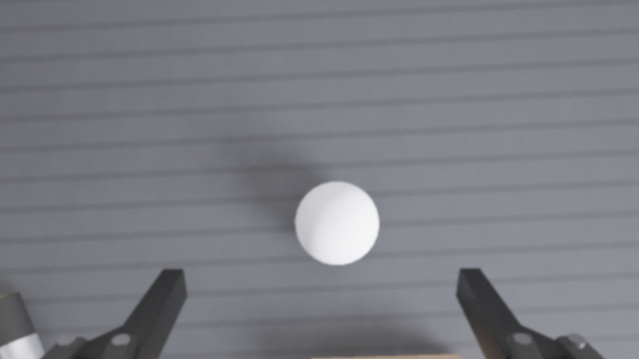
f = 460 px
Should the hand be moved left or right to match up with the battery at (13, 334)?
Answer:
left
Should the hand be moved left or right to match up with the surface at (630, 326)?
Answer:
right
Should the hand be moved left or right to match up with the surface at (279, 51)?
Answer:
left
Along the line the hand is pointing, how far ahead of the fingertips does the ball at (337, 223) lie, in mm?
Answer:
about 43 millimeters
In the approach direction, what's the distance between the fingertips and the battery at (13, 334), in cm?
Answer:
about 4 centimeters
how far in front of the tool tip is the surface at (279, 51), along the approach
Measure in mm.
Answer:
about 120 millimeters
